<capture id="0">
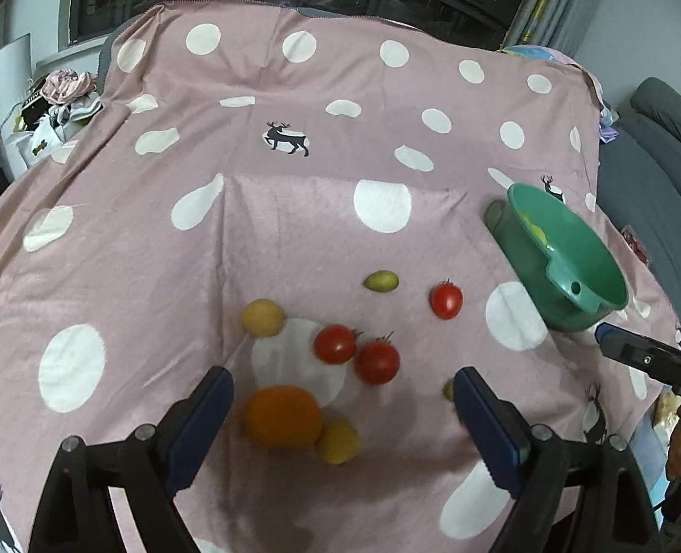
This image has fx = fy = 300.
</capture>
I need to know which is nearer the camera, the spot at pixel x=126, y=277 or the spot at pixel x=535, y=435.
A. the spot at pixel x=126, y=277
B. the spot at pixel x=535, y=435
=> B
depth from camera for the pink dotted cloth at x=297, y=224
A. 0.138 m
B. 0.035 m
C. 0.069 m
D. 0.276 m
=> D
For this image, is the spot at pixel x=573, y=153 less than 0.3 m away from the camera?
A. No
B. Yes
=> A
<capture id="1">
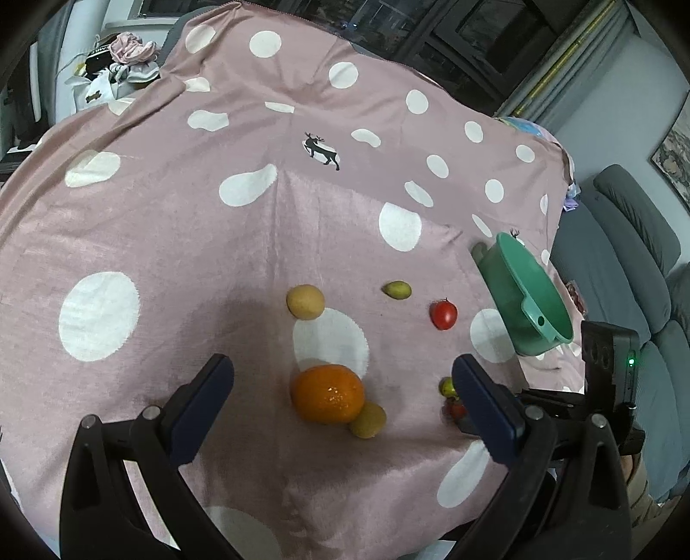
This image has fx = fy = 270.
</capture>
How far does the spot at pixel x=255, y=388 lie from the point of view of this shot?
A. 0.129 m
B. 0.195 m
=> A
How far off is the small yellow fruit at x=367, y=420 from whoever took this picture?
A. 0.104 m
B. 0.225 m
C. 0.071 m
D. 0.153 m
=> D
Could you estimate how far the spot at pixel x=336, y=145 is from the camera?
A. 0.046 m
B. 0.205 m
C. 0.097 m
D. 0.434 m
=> D
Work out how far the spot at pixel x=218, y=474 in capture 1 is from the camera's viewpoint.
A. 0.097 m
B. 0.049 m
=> A
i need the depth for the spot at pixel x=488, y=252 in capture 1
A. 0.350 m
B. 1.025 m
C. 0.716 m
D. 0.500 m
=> A
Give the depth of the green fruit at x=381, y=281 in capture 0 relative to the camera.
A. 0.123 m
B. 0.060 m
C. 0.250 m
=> C
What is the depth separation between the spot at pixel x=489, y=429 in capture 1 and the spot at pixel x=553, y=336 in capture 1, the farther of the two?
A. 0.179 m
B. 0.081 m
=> A
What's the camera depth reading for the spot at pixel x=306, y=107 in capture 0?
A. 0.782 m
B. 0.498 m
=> B
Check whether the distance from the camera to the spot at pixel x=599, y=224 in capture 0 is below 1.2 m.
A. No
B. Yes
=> B
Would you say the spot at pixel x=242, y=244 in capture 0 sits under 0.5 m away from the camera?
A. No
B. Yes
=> B
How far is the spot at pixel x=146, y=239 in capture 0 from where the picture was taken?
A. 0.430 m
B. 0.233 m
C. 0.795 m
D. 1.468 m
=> B
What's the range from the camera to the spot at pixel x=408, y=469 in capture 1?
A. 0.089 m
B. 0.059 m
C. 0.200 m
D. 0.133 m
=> D
